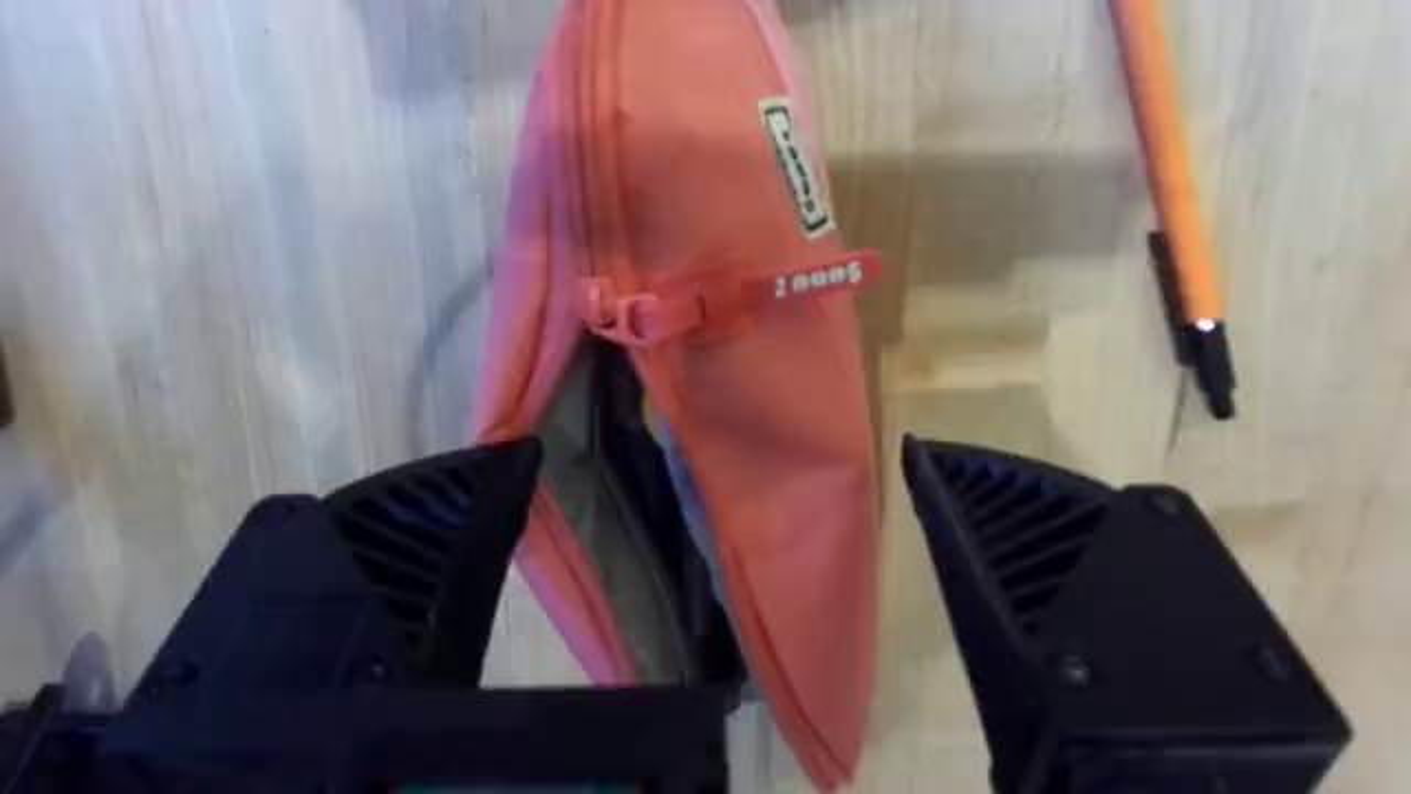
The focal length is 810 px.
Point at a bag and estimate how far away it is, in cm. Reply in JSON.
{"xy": [677, 276], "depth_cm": 18.0}
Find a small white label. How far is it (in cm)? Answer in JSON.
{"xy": [777, 117], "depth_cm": 21.2}
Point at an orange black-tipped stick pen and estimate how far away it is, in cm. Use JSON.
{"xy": [1178, 243], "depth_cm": 24.1}
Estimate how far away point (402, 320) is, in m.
0.27
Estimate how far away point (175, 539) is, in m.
0.31
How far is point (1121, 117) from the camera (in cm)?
23.9
